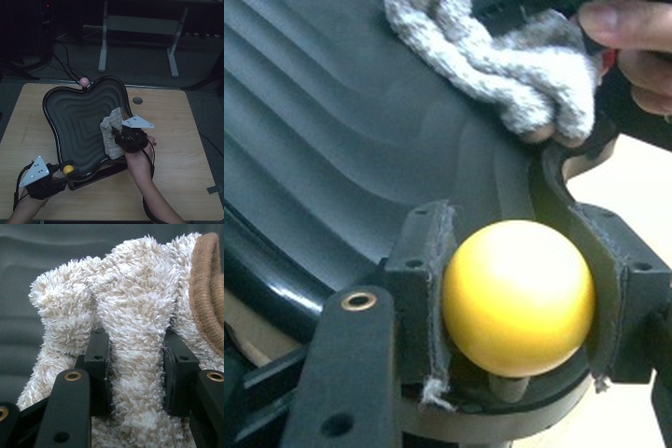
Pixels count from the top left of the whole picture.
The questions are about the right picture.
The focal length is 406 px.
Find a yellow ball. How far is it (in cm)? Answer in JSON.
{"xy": [519, 297], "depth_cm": 8.0}
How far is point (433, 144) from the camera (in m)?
0.177
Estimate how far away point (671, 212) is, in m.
0.400
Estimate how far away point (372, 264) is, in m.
0.111
